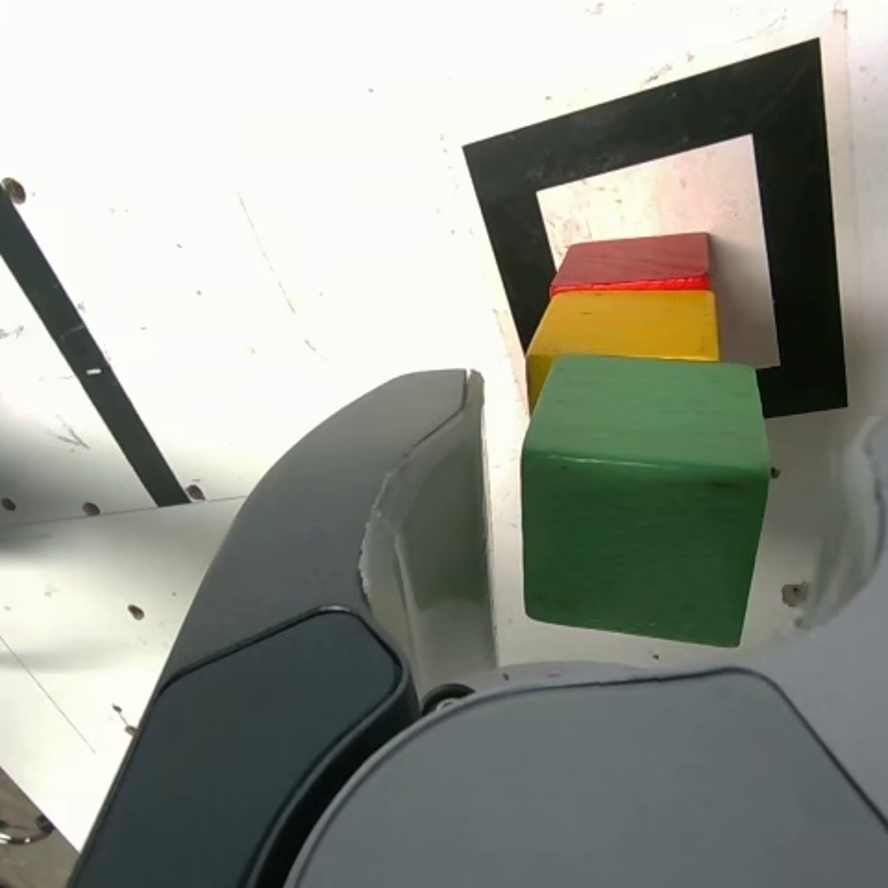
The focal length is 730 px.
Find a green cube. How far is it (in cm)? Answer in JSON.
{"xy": [642, 452], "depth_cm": 11.6}
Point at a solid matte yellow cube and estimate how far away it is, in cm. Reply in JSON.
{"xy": [585, 322], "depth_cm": 17.0}
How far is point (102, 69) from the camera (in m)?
0.228
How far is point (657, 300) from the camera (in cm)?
17.6
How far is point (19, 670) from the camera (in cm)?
44.2
